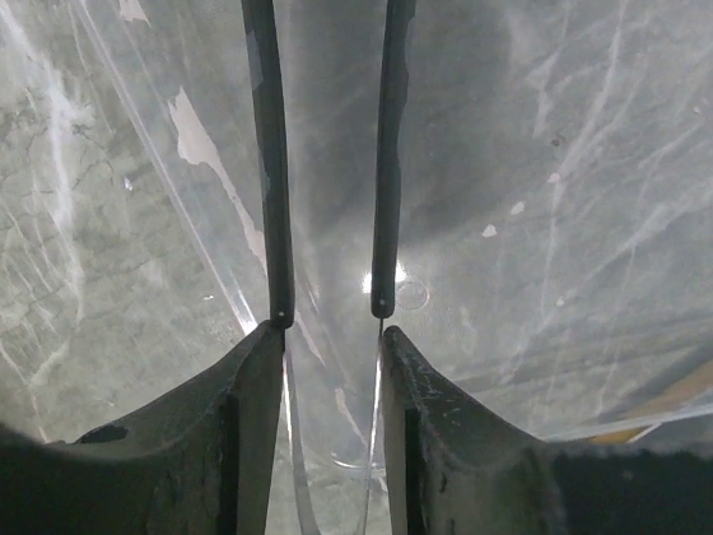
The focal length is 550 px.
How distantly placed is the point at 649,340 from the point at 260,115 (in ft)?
0.478

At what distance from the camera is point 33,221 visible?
17.4 centimetres

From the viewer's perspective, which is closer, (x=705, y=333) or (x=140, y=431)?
(x=140, y=431)

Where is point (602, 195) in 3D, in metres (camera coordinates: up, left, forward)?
(0.021, -0.072, 0.161)

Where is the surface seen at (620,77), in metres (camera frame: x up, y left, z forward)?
(0.050, -0.070, 0.145)

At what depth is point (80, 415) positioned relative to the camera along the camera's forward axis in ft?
0.702

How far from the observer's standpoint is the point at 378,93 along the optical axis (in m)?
0.150

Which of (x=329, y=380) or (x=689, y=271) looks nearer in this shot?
(x=689, y=271)

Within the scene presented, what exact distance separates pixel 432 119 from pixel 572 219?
0.053 metres

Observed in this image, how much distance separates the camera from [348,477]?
0.223 meters

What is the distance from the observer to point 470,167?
159 mm

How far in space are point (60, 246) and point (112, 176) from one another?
0.033m

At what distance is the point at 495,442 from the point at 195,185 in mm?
125

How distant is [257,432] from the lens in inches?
4.17

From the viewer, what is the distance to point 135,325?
192 mm

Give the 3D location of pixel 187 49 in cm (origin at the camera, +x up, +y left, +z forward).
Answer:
(5.8, 4.5, 14.7)

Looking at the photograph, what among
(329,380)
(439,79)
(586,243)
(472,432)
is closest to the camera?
(472,432)

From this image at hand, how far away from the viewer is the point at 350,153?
158mm

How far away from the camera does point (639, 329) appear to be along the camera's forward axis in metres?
0.182

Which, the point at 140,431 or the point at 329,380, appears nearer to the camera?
the point at 140,431

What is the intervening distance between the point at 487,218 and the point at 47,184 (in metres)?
0.134

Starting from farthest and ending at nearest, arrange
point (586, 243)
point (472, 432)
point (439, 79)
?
point (586, 243), point (439, 79), point (472, 432)

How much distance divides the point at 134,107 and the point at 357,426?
0.441 ft
